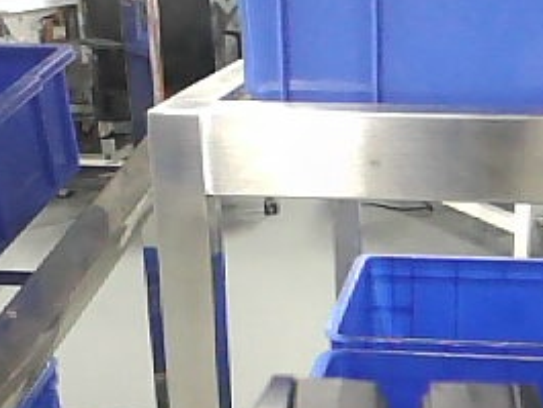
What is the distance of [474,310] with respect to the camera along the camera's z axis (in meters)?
1.400

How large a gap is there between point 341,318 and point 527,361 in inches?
9.25

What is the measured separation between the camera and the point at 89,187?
147.8cm

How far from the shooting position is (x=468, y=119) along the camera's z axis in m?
0.630

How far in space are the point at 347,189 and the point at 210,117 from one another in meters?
0.101

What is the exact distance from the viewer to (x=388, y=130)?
64.2cm

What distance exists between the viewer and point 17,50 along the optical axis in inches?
53.75

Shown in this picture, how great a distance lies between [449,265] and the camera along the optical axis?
1.392 meters

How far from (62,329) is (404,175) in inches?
22.53

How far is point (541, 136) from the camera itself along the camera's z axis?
2.043ft

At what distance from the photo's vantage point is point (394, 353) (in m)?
1.088

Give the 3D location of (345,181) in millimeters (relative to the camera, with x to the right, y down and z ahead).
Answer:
(49, -15, 659)

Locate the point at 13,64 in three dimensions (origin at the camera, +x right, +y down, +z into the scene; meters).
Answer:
(-0.340, -0.185, 1.403)

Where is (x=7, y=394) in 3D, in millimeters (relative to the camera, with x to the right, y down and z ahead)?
(-250, 183, 1000)

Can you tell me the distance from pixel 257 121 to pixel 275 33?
0.083 meters

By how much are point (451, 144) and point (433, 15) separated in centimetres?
10.0

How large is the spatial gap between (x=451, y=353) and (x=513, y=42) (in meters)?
0.501

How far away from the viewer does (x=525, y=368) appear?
1.066 metres
